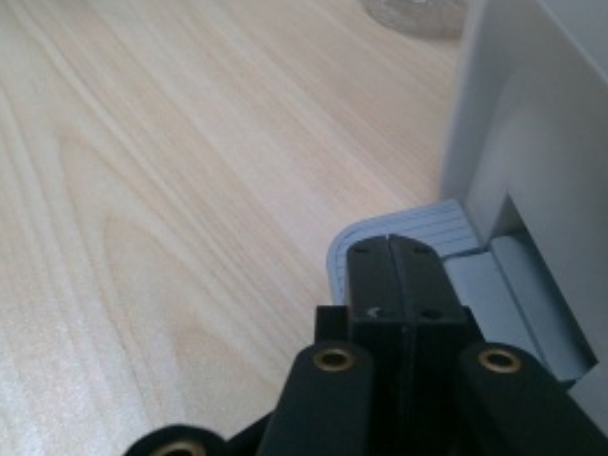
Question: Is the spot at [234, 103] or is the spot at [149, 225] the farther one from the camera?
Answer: The spot at [234, 103] is farther.

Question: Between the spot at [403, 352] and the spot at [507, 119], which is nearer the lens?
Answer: That's the spot at [403, 352].

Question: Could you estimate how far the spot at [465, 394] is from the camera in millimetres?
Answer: 62 millimetres, roughly.

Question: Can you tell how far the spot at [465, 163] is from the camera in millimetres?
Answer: 120 millimetres from the camera.

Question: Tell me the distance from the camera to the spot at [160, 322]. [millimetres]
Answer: 124 millimetres or so.

